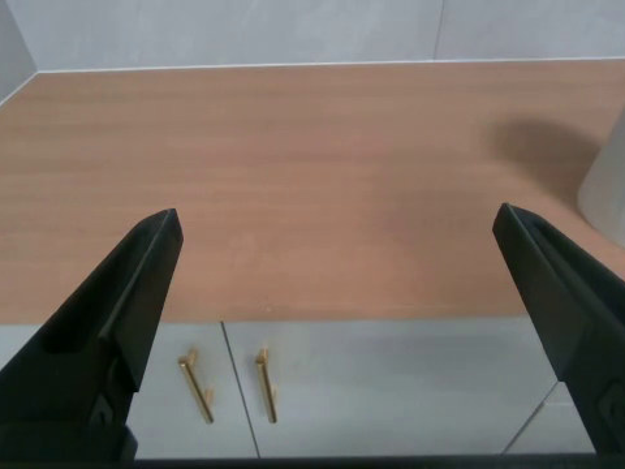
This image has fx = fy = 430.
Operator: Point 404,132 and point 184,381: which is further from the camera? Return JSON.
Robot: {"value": "point 404,132"}
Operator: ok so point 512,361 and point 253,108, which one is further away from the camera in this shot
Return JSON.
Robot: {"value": "point 253,108"}
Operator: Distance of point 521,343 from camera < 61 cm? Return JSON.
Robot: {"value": true}
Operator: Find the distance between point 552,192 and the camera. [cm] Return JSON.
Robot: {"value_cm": 51.5}
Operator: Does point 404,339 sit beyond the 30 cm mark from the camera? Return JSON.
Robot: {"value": true}
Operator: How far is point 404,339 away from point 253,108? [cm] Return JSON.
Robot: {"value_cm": 44.0}
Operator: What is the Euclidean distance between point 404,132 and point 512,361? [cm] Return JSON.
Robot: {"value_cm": 34.4}
